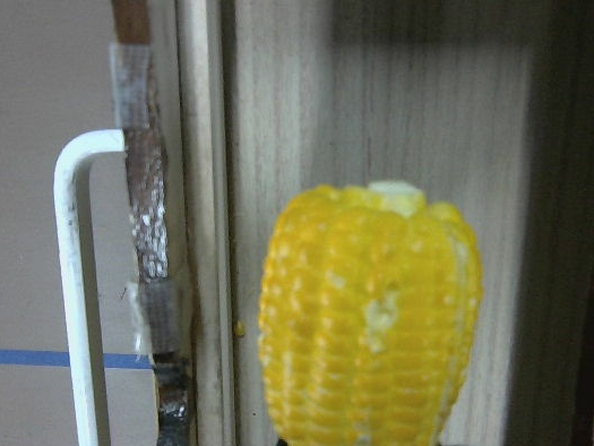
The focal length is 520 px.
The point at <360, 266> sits one hundred twelve millimetres from the camera.
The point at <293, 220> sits one hundred twenty-three millimetres from the camera.
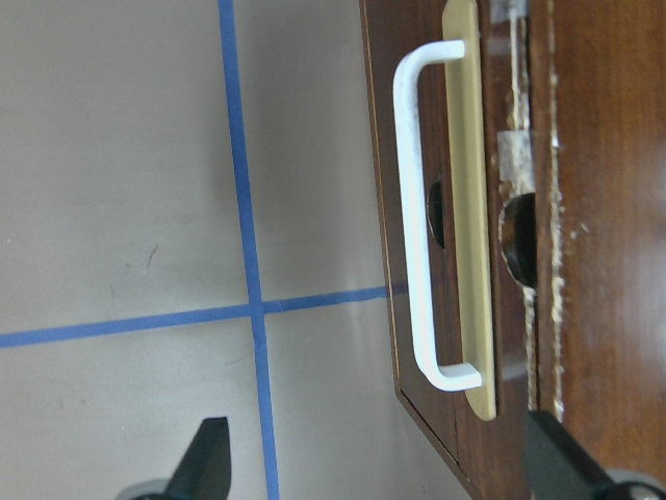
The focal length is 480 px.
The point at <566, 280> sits one hundred eighty-seven millimetres from the camera.
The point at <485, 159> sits two hundred twelve millimetres from the camera.
